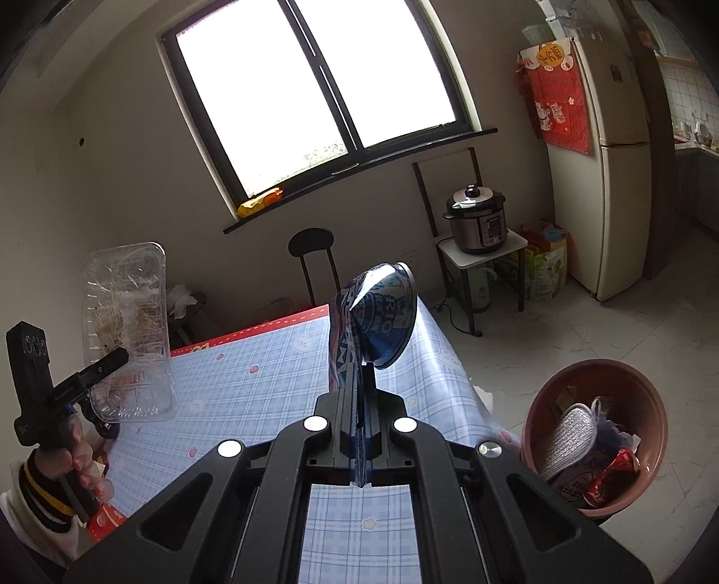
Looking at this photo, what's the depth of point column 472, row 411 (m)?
0.32 metres
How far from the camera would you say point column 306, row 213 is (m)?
1.37 metres
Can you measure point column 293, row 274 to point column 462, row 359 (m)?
1.02 metres
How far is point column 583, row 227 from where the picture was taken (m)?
1.08 metres
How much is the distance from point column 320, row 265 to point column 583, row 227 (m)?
1.50 metres
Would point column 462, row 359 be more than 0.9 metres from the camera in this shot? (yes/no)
yes
